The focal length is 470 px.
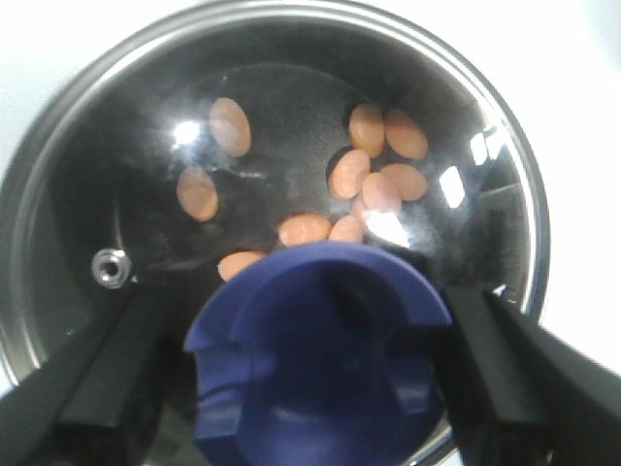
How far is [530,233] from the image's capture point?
0.523 feet

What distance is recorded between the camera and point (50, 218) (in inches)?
5.90

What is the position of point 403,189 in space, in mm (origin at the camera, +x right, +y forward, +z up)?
(44, 229, 10)

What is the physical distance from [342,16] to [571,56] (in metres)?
0.165

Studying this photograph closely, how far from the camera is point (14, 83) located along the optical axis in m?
0.205

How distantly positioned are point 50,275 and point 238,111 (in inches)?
3.96

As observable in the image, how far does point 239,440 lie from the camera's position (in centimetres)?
8.9

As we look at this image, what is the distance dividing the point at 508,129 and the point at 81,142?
0.428 feet

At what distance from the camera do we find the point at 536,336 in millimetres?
86

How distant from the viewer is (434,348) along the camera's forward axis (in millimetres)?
99

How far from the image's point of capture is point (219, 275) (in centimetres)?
22.9

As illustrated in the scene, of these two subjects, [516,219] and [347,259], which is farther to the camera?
[516,219]

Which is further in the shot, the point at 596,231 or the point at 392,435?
the point at 596,231

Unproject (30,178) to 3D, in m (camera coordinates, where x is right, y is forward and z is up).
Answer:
(-0.078, 0.133, 0.009)

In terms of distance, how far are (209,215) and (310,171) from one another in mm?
51

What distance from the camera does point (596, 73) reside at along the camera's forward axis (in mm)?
245

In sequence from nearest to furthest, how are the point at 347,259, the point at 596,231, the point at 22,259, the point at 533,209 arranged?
the point at 347,259
the point at 22,259
the point at 533,209
the point at 596,231

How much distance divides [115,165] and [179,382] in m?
0.128

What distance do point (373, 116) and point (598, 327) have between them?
188mm

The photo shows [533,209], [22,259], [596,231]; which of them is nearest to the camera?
[22,259]

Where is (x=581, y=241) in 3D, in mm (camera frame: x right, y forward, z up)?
(150, 266, -17)

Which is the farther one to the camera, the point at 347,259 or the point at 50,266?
the point at 50,266

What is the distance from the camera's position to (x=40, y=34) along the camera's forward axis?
202 millimetres
